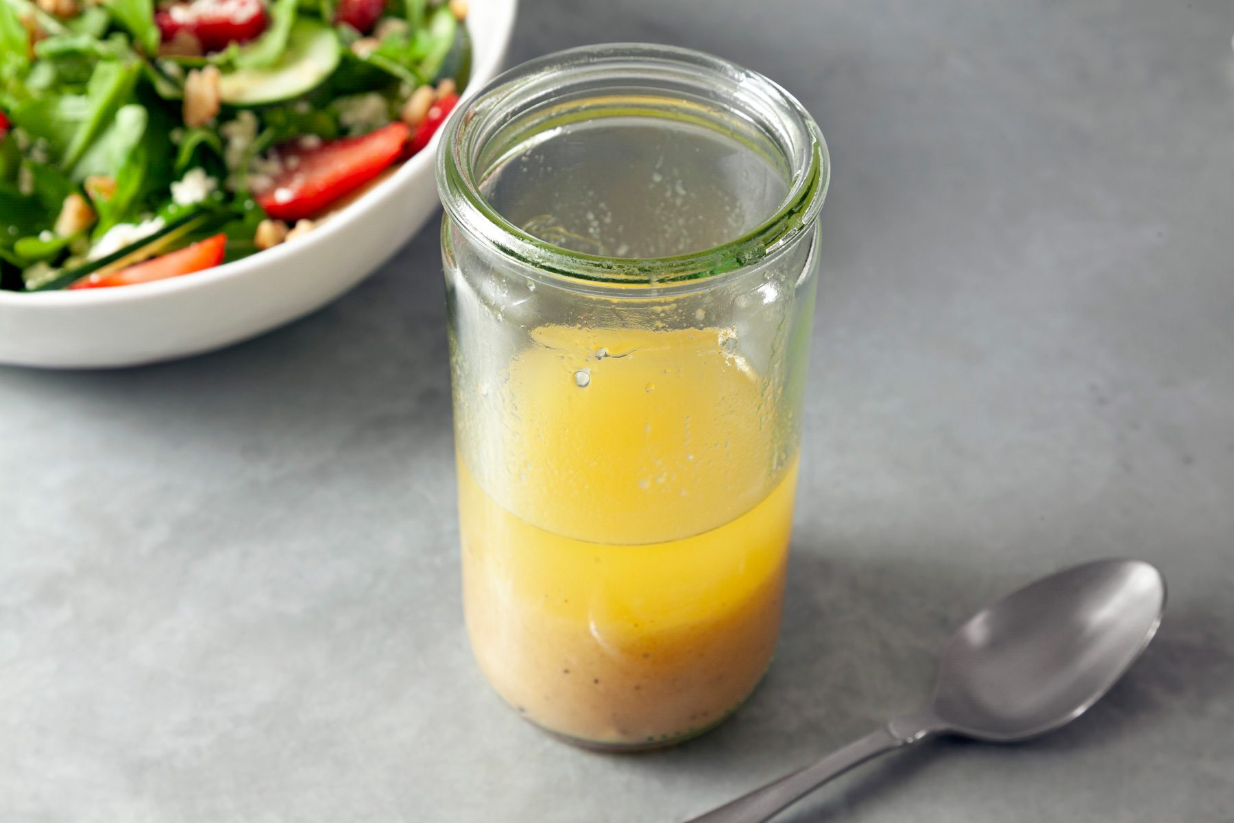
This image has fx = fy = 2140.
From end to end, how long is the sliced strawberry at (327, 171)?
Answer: It's 3.9 cm long.
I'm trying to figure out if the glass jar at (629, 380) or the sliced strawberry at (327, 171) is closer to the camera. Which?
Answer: The glass jar is nearer the lens.
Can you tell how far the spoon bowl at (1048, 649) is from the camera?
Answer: Looks like 44.2 cm.
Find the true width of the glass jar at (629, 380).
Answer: It measures about 6.6 cm.
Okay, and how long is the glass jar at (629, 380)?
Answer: About 13.1 cm.
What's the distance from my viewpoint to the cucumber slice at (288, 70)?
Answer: About 51.0 cm.
